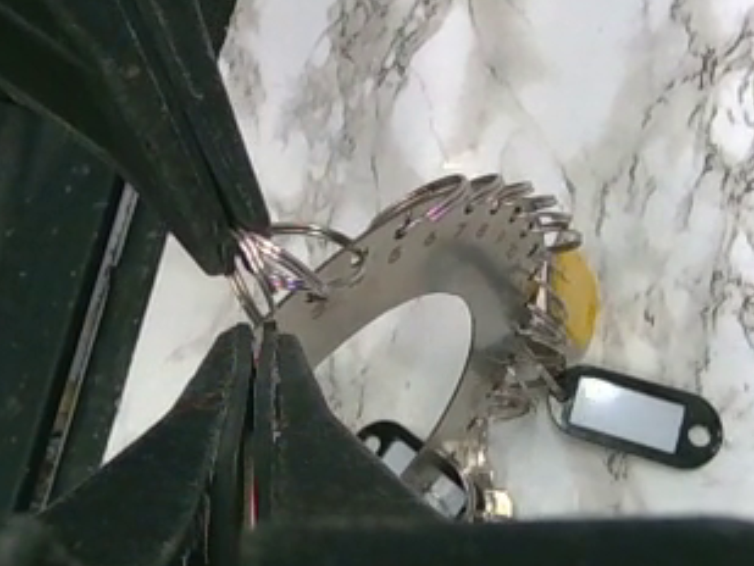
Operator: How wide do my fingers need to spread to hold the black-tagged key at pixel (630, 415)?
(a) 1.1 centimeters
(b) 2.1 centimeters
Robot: (b)
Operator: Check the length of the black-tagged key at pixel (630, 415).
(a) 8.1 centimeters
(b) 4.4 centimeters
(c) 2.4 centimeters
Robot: (b)
